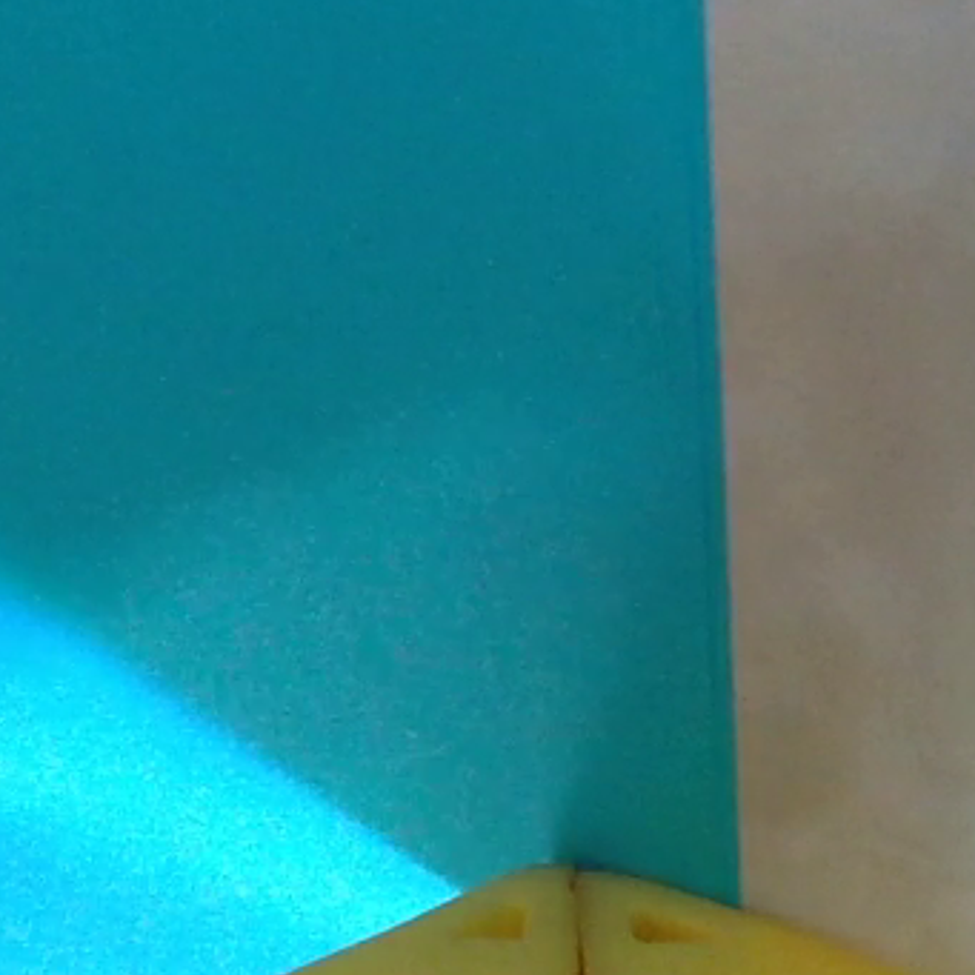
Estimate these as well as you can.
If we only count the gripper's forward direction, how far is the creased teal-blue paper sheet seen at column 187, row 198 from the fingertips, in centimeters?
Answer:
1.6 centimeters.
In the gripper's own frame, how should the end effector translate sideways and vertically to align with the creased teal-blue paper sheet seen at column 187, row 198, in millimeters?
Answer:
30 millimeters to the left, 56 millimeters up.
